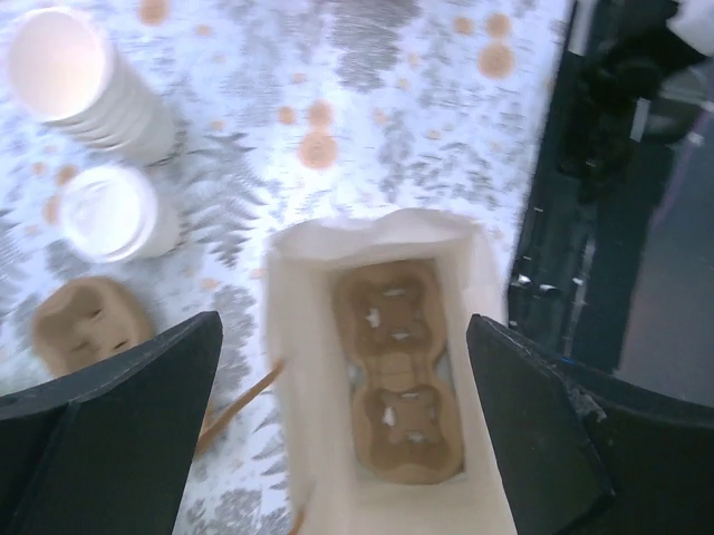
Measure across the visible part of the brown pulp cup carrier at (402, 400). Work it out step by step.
Real size ≈ 21.5 cm
Endpoints: (382, 264), (415, 482)
Size in pixels = √((415 - 382)² + (482 - 264)²) = 220 px
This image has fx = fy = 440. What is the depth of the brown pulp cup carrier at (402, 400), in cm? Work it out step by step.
Depth = focal length × real size / size in pixels = 440 × 21.5 / 220 = 43.0 cm
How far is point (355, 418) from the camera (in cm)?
45.6
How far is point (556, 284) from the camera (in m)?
0.47
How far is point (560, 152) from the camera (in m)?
0.47
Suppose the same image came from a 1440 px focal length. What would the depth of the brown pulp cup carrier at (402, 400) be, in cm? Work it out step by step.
Depth = focal length × real size / size in pixels = 1440 × 21.5 / 220 = 140.7 cm
